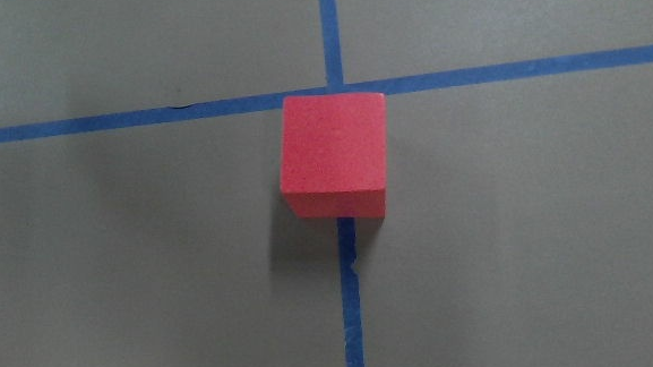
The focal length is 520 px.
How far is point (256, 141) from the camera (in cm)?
31.1
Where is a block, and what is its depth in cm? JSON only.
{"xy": [334, 133], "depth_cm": 25.2}
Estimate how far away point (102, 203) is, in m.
0.321
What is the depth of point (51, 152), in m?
0.333
